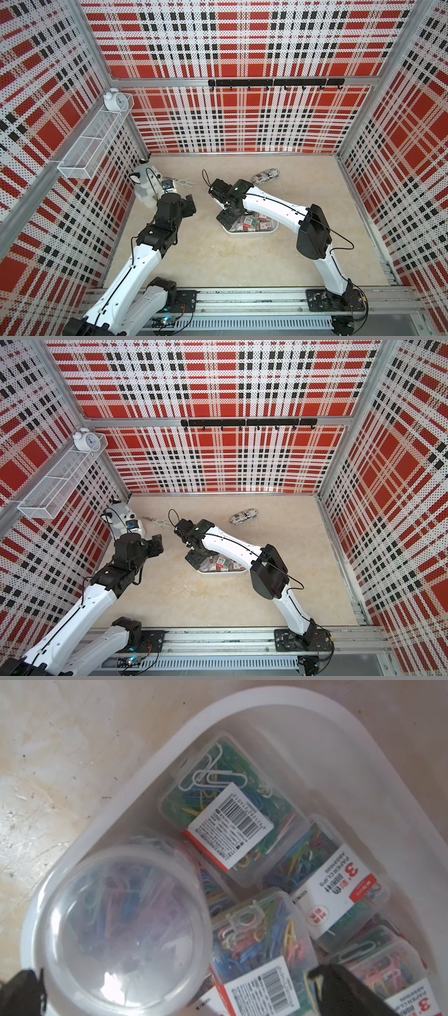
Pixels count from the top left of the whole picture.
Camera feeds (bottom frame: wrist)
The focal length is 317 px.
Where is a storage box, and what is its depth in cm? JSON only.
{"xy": [358, 766], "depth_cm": 13.4}
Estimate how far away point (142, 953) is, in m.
0.111
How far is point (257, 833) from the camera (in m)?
0.165
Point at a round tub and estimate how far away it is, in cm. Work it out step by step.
Position in the image: (125, 928)
Endpoints: (70, 1001), (190, 871)
Span in the image = √((190 − 70)² + (1001 − 871)²) = 177 px
Physical span ≈ 6.0 cm
Distance = focal length × physical span ÷ span in the image = 317 × 6.0 ÷ 177 = 10.7 cm
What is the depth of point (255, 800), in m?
0.163
